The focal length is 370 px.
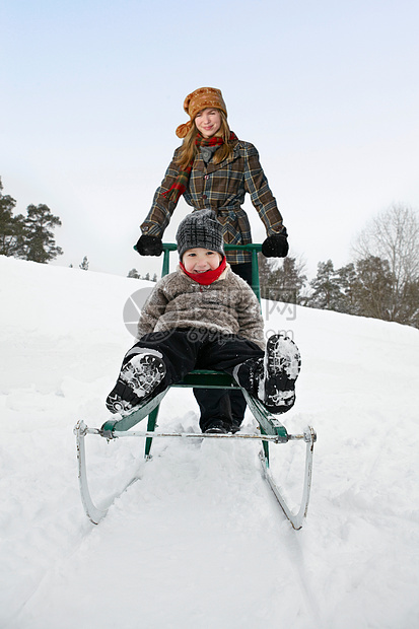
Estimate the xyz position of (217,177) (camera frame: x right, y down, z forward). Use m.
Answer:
(0.05, -0.91, 2.44)

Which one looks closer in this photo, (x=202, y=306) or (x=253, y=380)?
(x=253, y=380)

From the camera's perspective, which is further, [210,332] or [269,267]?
[269,267]

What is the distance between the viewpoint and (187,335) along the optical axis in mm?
1858

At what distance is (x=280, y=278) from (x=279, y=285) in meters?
0.96

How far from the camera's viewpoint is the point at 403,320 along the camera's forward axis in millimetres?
17859

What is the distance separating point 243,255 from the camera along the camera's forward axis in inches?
100

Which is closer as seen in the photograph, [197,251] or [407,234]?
[197,251]

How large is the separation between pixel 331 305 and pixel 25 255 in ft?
78.9

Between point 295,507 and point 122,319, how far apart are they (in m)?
5.37

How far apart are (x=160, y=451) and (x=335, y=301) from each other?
28990 millimetres

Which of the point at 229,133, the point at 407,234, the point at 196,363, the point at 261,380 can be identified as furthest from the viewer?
the point at 407,234

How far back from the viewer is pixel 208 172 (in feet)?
8.07

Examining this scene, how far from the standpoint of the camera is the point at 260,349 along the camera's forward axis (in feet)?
6.08

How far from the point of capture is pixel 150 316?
2.11 m

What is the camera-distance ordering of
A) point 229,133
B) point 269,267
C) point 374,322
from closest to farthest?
point 229,133 → point 374,322 → point 269,267

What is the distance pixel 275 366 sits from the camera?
1.38 m

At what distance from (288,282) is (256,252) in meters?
22.6

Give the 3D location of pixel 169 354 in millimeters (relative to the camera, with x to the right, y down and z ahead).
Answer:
(-175, 178, 1630)

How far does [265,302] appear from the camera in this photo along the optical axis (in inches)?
397

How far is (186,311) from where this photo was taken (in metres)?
2.08

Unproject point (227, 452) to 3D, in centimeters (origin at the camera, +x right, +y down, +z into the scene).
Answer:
(10, 77, 206)

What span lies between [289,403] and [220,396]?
927 mm
